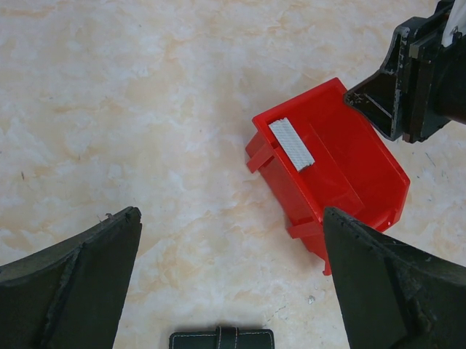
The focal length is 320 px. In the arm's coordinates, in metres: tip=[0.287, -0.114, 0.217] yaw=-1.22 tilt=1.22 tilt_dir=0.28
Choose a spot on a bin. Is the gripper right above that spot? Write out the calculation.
Bin: pixel (296, 197)
Spot straight below the gripper: (190, 255)
Gap right in the picture ≈ 0.100 m
Gap up in the picture ≈ 0.054 m
Picture right, in the arm's axes = (cos(yaw), sin(yaw)) = (cos(-1.22), sin(-1.22)) = (0.344, -0.939)
Picture up, in the arm's axes = (-sin(yaw), cos(yaw)) = (0.939, 0.344)
Move = gap right * picture right + gap up * picture up = 0.100 * (0.344, -0.939) + 0.054 * (0.939, 0.344) = (0.085, -0.075) m
Goal = tip + move = (0.287, -0.114) + (0.085, -0.075) = (0.372, -0.189) m
Distance to move = sqrt(0.085^2 + (-0.075)^2) = 0.113 m
Lined up (within 0.02 m)? 0.113 >= 0.02, so no
